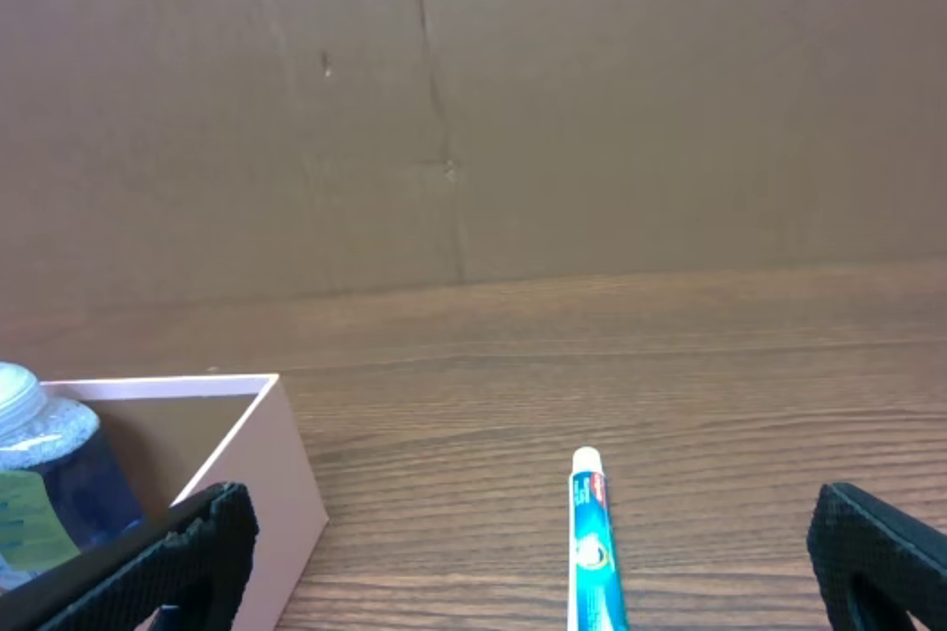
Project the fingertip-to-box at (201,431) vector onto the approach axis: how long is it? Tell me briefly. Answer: 19 cm ahead.
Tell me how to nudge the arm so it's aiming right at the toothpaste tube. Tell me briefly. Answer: It needs 3 cm right and 16 cm down.
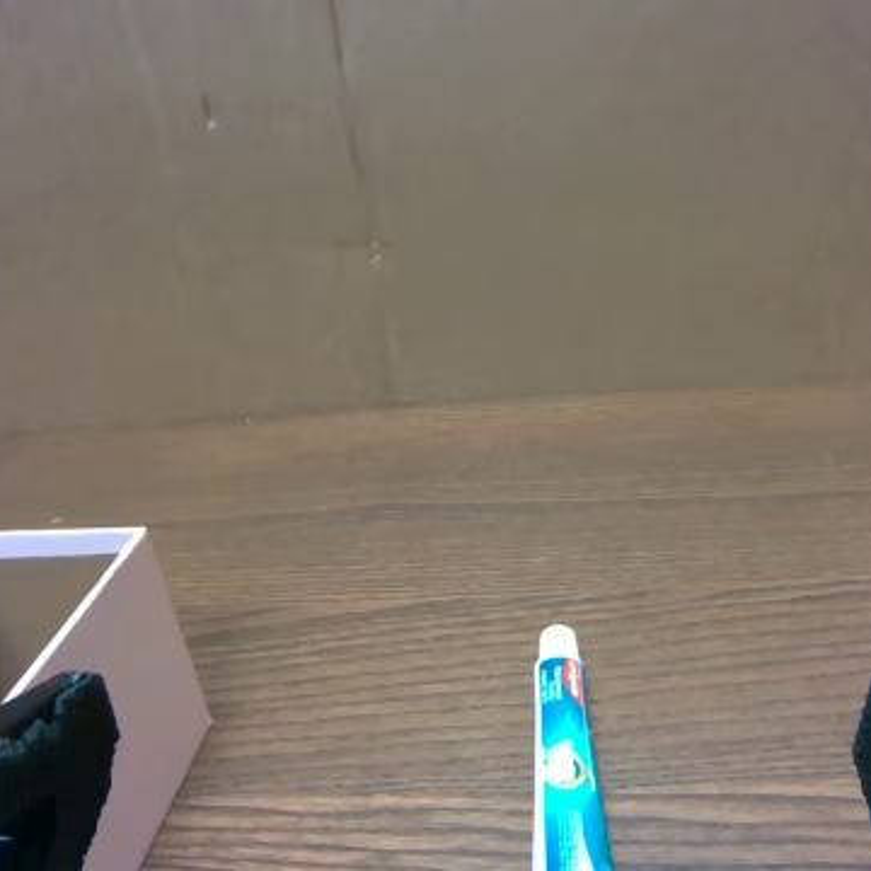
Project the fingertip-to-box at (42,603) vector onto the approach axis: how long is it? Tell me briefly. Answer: 19 cm ahead.
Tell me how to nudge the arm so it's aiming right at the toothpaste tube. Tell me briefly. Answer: It needs 3 cm right and 16 cm down.
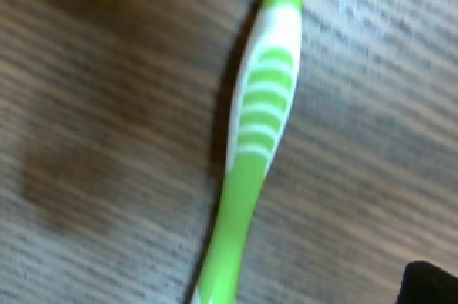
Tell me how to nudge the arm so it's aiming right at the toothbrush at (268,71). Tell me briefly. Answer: It needs 2 cm right and 4 cm up.
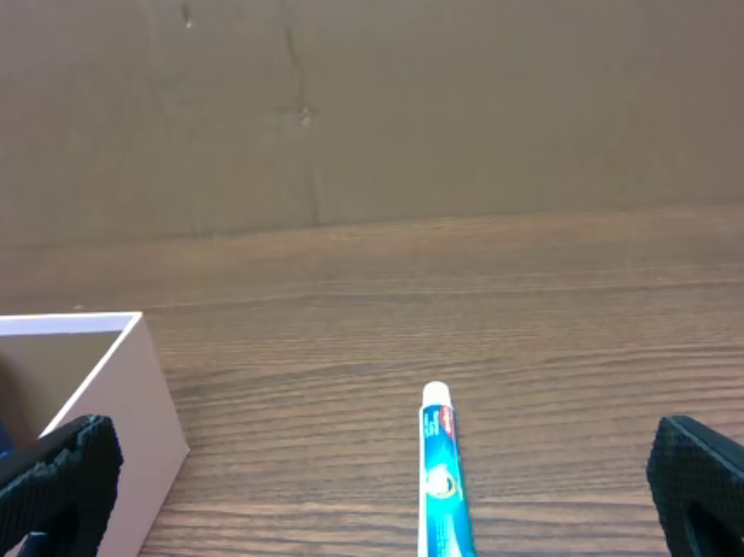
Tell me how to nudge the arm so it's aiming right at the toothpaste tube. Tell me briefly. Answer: It needs 3 cm right and 16 cm down.
